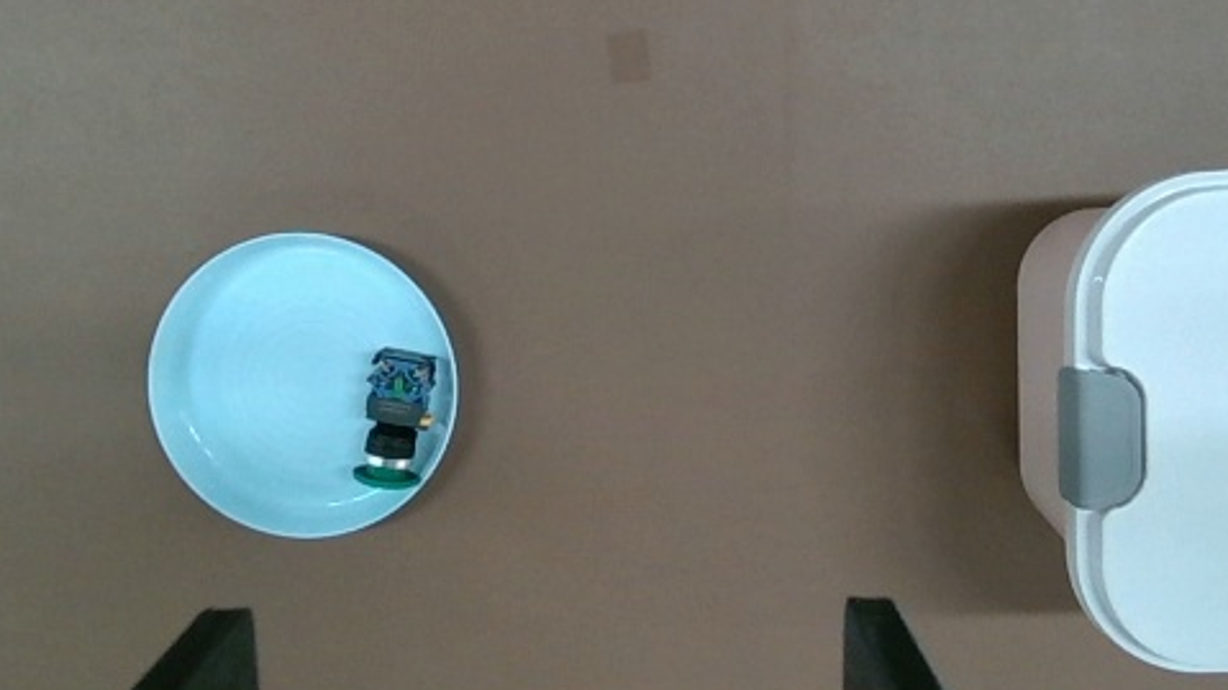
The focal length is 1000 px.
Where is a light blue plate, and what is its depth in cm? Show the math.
Location: (270, 334)
Endpoints: (302, 234), (302, 537)
Size in pixels = 537 - 234 = 303 px
True size: about 18.3 cm
Depth = focal length * true size / size in pixels = 1000 * 18.3 / 303 = 60.4 cm
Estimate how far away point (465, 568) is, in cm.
61.6
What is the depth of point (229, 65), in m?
0.591
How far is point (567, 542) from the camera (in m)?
0.615
